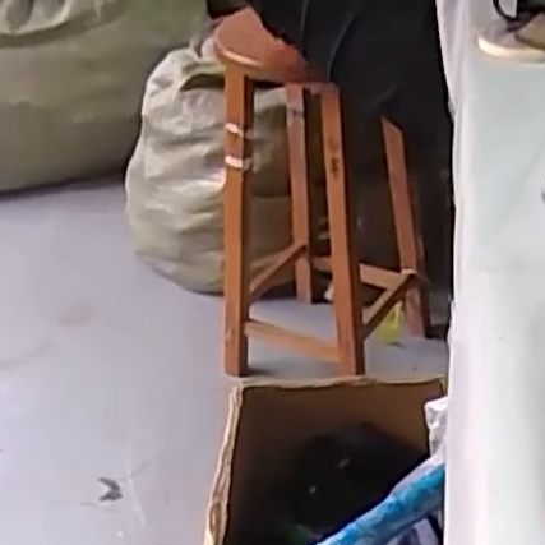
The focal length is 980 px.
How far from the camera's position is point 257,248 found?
1.92 metres

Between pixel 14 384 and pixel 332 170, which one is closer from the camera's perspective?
pixel 332 170

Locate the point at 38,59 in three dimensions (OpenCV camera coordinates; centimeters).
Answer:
(-52.5, -47.3, 235.9)

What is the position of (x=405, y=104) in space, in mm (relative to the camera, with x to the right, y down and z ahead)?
(172, -214, 1292)

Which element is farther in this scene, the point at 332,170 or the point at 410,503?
the point at 332,170

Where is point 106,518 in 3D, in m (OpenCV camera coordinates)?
(-0.257, 0.382, 1.501)

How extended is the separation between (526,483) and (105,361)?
1.46 meters

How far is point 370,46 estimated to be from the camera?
4.414 feet

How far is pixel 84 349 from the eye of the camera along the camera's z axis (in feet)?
6.30

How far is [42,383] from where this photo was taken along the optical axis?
1817mm

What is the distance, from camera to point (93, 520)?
1496mm

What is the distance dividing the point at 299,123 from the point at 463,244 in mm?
1023

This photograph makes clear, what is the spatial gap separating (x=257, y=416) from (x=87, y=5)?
143.4 cm

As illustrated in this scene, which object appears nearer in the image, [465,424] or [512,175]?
[465,424]

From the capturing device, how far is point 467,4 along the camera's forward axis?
45.36 inches

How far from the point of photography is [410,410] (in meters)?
1.29

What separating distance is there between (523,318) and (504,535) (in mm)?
177

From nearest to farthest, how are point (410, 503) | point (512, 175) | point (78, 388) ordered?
point (512, 175) < point (410, 503) < point (78, 388)

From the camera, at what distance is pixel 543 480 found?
0.48m

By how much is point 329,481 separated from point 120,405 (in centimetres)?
52.7

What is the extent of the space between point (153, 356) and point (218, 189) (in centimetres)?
33.8

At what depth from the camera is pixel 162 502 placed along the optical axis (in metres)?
1.51

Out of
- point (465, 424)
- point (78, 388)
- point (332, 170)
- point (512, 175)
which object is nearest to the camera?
point (465, 424)
